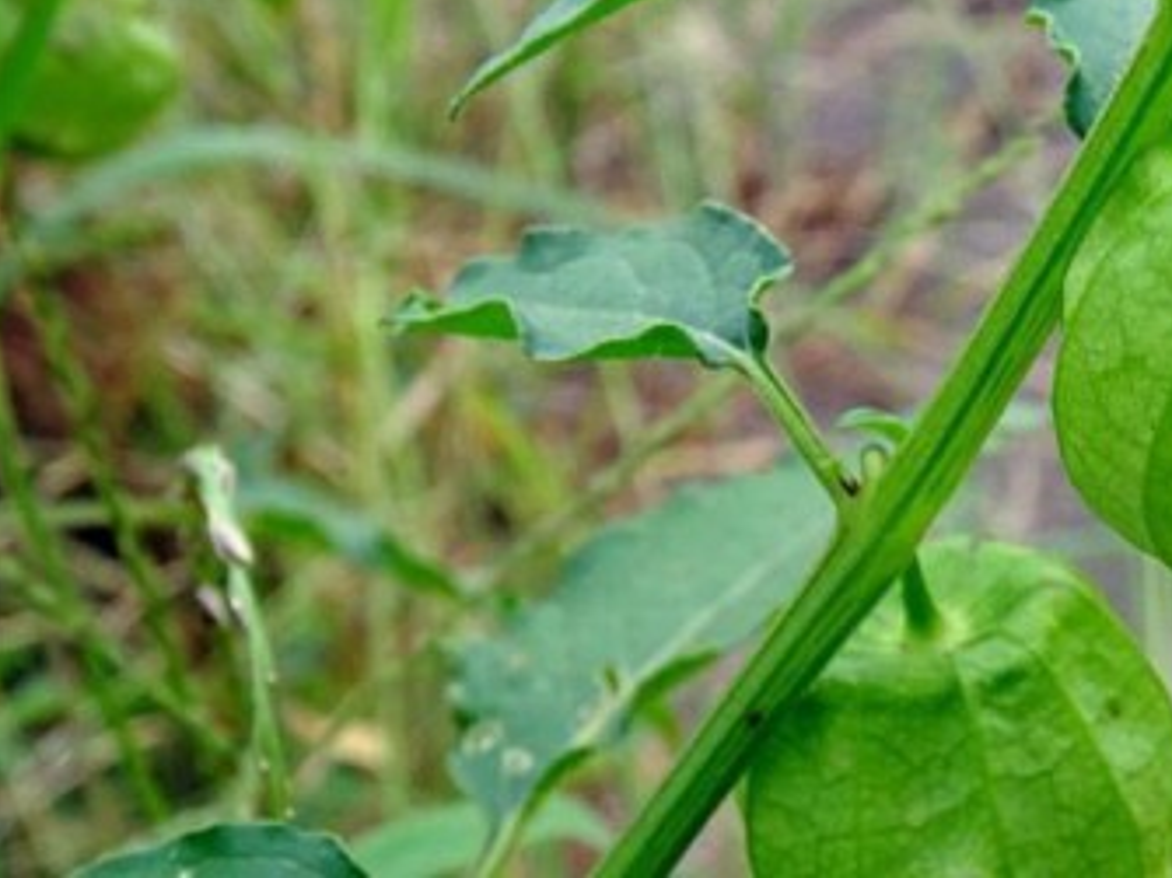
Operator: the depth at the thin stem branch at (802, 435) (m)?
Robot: 0.28
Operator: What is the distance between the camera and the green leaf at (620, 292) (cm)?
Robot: 30
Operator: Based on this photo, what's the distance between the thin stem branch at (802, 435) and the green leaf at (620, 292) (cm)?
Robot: 3
